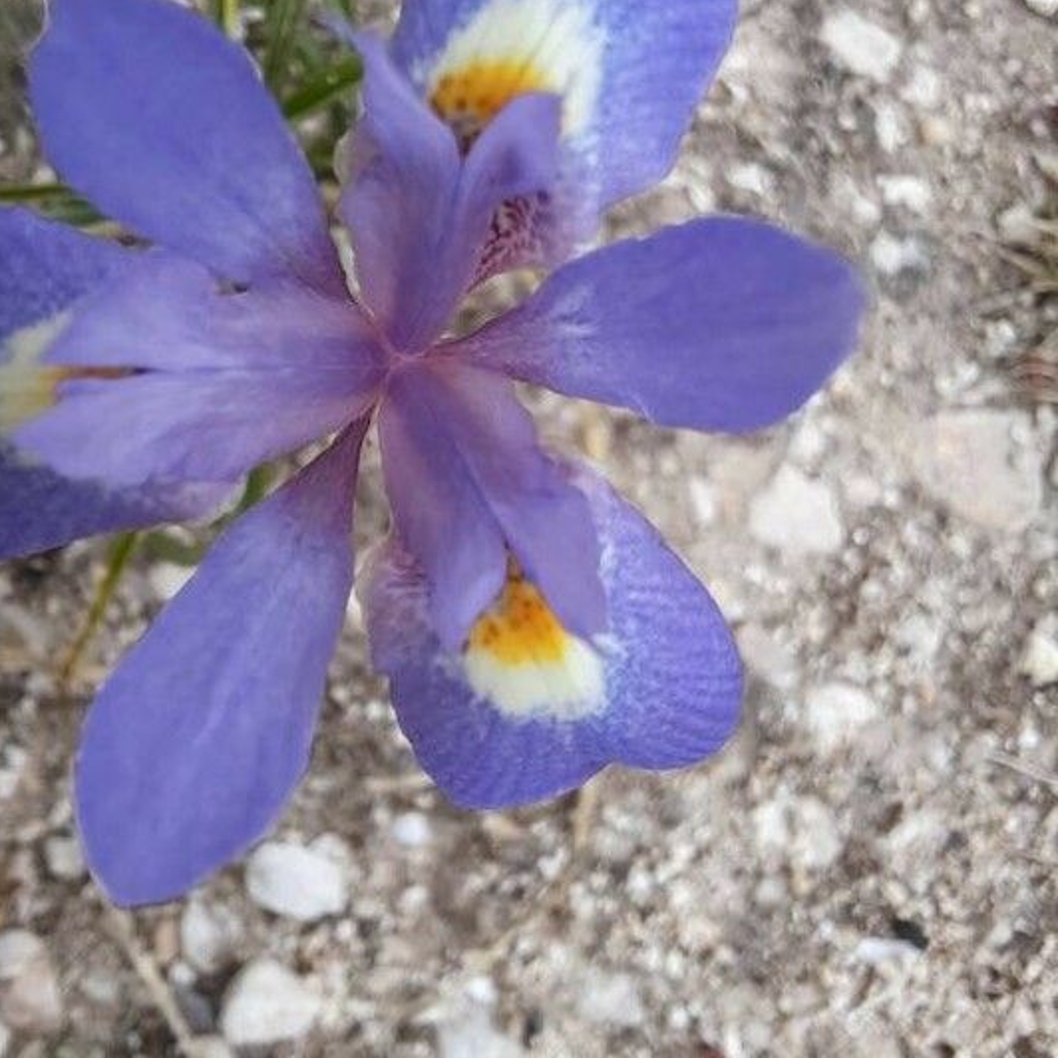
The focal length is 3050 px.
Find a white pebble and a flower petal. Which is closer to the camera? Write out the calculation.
White pebble: at (981, 466), depth: about 18.4 cm
Flower petal: at (219, 695), depth: about 13.2 cm
Comparison: 13.2 < 18.4
Closer to the camera: flower petal
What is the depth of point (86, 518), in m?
0.135
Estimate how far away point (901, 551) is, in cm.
18.2
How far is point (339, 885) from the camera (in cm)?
17.2
